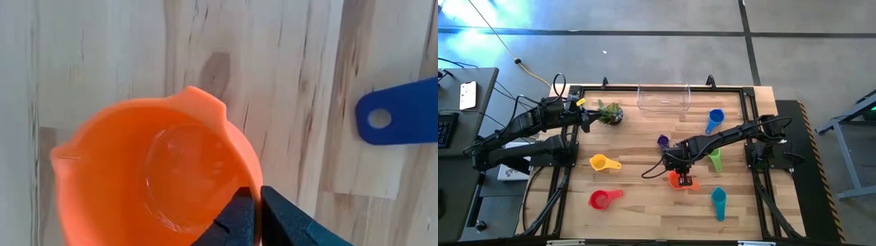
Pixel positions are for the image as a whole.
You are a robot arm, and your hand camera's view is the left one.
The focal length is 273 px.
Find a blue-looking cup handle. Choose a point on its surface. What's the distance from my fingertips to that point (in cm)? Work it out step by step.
Where the fingertips would meet: at (257, 199), depth ≈ 10.9 cm
Blue-looking cup handle: at (431, 109), depth ≈ 13.2 cm
Ahead = object depth - fingertip depth = 13.2 - 10.9 = 2.3 cm
Right of the fingertips ≈ 8.8 cm
Down from the fingertips ≈ -4.0 cm
Total distance = sqrt(ahead^2 + right^2 + down^2) = sqrt(2.3^2 + 8.8^2 + (-4.0)^2) = 9.9 cm
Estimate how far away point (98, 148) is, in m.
0.119
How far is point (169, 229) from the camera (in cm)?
14.0
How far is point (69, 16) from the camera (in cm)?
16.0
